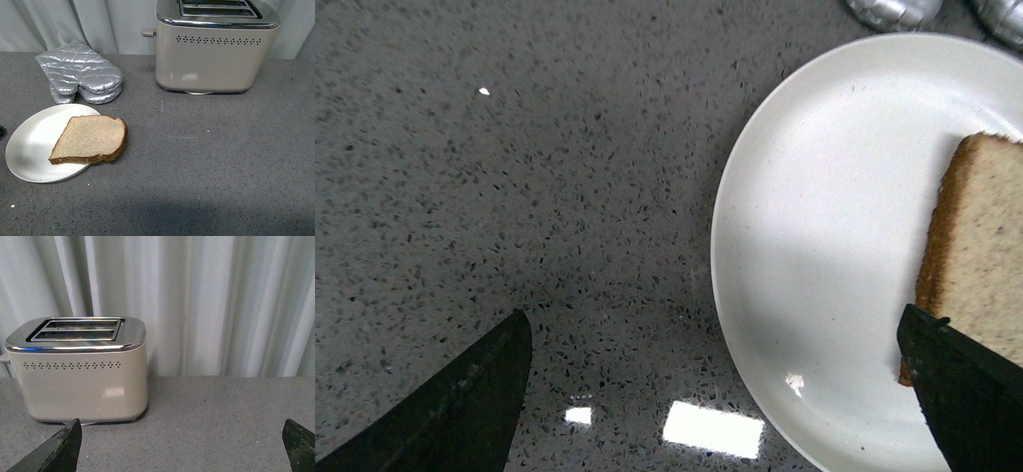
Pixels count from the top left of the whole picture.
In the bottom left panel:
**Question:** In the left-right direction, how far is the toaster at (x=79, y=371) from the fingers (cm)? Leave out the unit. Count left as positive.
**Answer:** 14.5

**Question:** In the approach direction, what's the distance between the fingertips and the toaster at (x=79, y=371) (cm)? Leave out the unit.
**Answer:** 29.4

